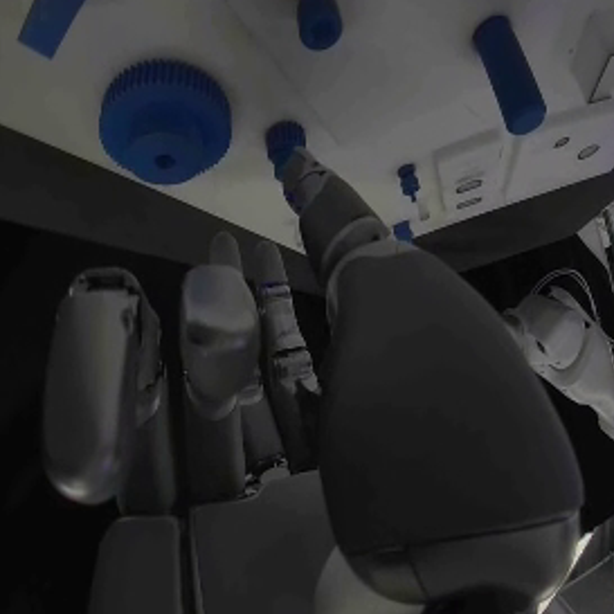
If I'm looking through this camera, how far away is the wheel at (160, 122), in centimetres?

It's about 10.7 cm away.

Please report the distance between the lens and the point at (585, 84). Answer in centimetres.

10.2 cm from the camera.

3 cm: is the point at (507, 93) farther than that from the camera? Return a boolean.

True

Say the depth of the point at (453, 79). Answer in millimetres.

About 111 mm from the camera.

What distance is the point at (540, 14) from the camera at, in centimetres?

Roughly 7.5 cm from the viewpoint.

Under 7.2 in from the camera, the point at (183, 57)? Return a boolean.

True

